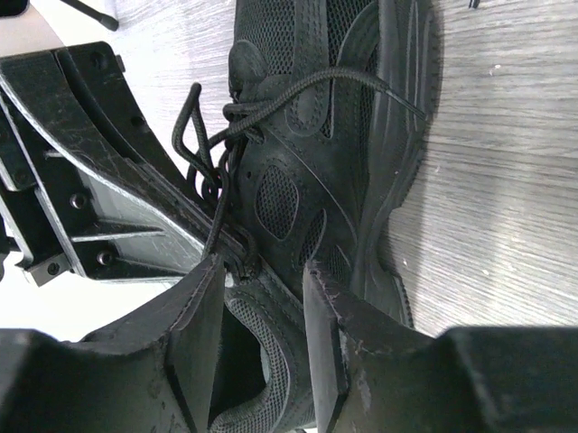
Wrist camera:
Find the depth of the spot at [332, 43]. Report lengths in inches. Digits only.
5.9

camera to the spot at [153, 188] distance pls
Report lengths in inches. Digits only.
6.1

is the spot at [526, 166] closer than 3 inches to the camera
No

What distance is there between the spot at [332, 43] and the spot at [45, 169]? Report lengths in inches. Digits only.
5.0

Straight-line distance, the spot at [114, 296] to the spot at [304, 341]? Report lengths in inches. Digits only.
29.9

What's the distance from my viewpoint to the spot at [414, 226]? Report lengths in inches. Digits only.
8.1

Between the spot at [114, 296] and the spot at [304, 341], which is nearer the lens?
spot at [304, 341]

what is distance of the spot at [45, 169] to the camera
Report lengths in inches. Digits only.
6.2

